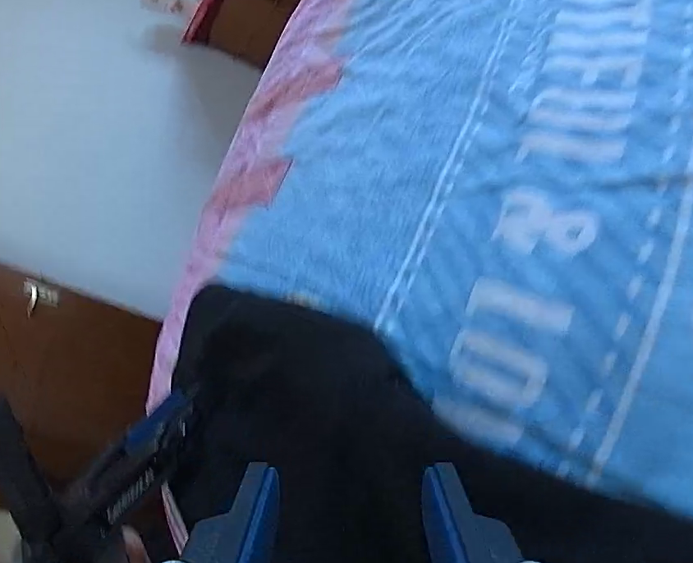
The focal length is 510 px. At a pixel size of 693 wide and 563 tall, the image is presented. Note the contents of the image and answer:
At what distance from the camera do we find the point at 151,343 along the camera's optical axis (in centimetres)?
200.4

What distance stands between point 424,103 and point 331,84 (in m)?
0.193

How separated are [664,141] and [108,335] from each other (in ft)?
6.805

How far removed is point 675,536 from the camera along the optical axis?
8.7cm

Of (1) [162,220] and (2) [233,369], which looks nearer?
(2) [233,369]

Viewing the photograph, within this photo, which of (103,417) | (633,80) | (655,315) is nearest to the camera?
(655,315)

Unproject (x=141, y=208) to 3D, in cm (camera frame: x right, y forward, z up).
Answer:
(-90.0, 209.4, 34.0)

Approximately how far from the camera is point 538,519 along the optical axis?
0.381 feet

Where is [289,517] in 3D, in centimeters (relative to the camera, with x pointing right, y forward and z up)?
(-2.6, 20.5, -10.4)

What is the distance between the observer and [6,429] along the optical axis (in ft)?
0.724

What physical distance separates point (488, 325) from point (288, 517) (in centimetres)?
12.2

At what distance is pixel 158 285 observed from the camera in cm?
213.6

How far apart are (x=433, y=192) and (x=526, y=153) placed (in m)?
0.059

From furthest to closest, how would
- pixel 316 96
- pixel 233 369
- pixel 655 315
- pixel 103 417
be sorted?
1. pixel 103 417
2. pixel 316 96
3. pixel 233 369
4. pixel 655 315

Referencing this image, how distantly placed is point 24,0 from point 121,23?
537 millimetres

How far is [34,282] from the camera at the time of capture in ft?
5.632

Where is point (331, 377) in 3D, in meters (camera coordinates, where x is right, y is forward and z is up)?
(-0.007, 0.220, -0.043)

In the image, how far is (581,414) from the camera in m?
0.130

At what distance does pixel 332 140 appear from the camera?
1.252 feet

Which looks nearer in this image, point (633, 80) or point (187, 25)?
point (633, 80)

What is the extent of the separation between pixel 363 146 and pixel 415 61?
72 millimetres

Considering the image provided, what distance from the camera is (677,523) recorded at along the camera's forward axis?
0.090 metres
